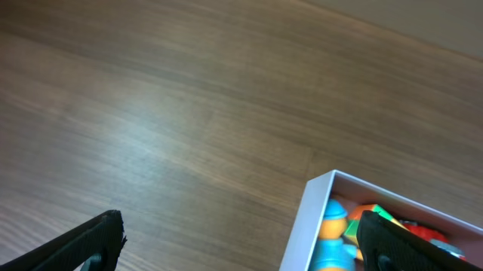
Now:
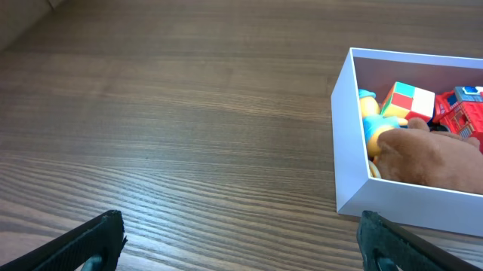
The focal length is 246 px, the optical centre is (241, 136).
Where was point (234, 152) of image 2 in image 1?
[184, 231]
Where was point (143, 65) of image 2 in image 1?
[114, 82]
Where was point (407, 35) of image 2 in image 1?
[430, 106]
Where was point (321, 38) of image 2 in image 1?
[329, 88]
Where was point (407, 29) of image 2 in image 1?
[433, 97]
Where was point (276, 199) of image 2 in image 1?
out of view
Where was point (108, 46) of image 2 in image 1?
[79, 39]
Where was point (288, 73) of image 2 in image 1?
[273, 134]
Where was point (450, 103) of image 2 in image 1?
hidden
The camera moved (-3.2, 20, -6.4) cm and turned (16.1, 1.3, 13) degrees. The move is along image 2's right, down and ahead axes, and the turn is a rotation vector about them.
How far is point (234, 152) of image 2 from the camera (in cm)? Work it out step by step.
In image 1: (184, 231)
Lens distortion: small
Without the rotation = (184, 231) rotated by (-16.1, -1.3, -13) degrees = (203, 337)
Shift in y = 337 - 152 = 185 px
Pixels from centre = 337 - 136 = 201 px
Depth = (focal length * move down - pixels from centre * move ahead) / shift = (246 * 20 - 201 * (-6.4)) / 185 = (4920 - (-1286.4)) / 185 = 6206.4 / 185 = 33.5 cm
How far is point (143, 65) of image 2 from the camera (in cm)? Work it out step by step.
In image 1: (114, 82)
Lens distortion: small
Without the rotation = (114, 82) rotated by (-16.1, -1.3, -13) degrees = (106, 182)
Shift in y = 182 - 65 = 117 px
Pixels from centre = 182 - 136 = 46 px
Depth = (focal length * move down - pixels from centre * move ahead) / shift = (246 * 20 - 46 * (-6.4)) / 117 = (4920 - (-294.4)) / 117 = 5214.4 / 117 = 44.6 cm
